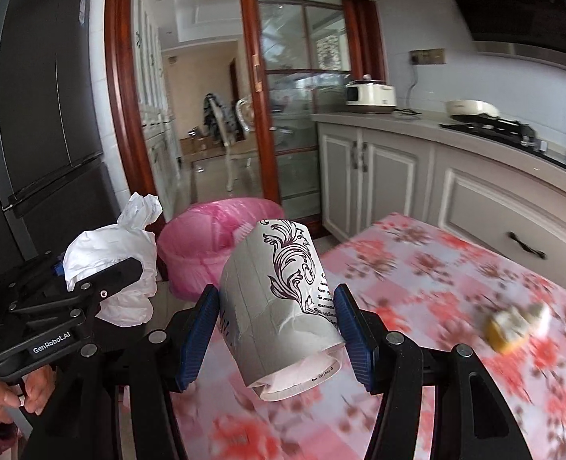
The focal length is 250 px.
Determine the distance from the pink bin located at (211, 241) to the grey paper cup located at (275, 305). 18.8 inches
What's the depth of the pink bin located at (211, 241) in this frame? 21.2 inches
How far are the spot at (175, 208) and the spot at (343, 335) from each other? 100.2 inches
